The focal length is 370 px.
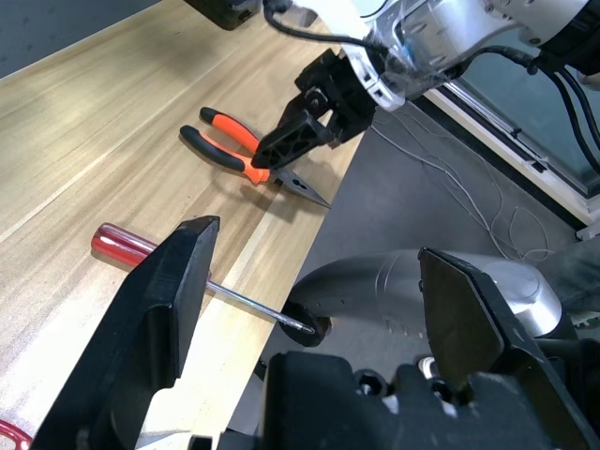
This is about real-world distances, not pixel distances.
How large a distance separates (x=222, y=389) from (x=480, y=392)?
0.726ft

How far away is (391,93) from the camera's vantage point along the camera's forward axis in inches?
10.15

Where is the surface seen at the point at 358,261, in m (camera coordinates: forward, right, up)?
(0.492, 0.080, -0.046)

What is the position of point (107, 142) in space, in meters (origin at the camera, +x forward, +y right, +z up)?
(0.307, -0.159, 0.069)

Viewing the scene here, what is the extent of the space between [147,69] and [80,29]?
0.06 meters

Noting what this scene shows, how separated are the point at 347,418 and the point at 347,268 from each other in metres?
0.45

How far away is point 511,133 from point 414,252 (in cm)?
181.6

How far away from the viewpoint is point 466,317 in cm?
9.7

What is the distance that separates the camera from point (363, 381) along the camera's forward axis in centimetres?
6.3

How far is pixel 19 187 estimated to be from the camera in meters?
0.26

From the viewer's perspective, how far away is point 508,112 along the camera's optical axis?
1936mm

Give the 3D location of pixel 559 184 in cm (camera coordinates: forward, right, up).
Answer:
(197.7, 140.4, 22.7)

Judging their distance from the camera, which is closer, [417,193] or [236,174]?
[236,174]

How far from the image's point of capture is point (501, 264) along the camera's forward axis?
394 mm

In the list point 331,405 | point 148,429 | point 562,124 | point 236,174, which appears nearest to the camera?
point 331,405

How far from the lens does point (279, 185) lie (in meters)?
0.37

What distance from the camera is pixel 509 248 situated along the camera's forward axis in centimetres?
164.3

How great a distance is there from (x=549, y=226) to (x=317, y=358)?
7.333 feet

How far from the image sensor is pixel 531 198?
76.41 inches

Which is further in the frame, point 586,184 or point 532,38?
point 586,184

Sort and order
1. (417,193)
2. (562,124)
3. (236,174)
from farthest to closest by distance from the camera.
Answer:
1. (562,124)
2. (417,193)
3. (236,174)

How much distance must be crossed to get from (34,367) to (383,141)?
5.075 feet
